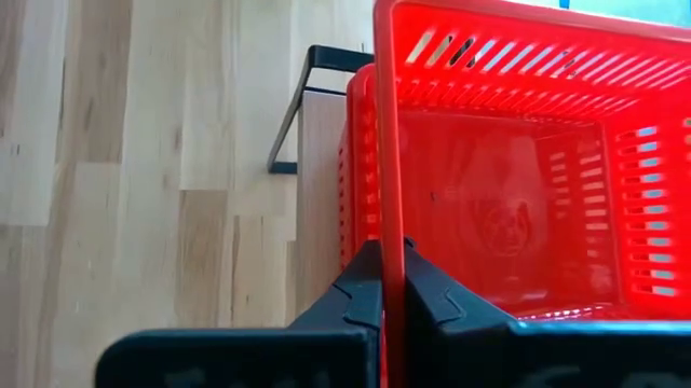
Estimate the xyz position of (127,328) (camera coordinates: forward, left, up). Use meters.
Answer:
(0.274, 0.177, -0.105)

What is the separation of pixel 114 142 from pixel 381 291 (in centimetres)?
29.8

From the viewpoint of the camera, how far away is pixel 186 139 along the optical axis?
11.94 inches

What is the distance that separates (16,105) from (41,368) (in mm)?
197

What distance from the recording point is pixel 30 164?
0.861 feet

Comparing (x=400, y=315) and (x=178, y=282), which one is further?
(x=178, y=282)

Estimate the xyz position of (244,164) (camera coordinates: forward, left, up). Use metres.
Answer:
(0.319, 0.098, 0.028)

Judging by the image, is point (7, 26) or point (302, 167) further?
point (7, 26)

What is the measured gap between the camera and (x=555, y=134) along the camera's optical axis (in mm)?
203

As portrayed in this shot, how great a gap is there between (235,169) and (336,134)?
15.7cm

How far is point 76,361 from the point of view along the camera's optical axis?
10.25 inches

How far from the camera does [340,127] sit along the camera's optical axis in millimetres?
193

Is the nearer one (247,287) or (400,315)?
(400,315)

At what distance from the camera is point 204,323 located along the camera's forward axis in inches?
11.59

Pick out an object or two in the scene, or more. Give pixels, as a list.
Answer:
- red basket (356,162)

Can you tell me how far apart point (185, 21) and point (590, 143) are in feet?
1.099

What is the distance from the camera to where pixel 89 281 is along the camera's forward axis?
268mm

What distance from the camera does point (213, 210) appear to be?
306mm
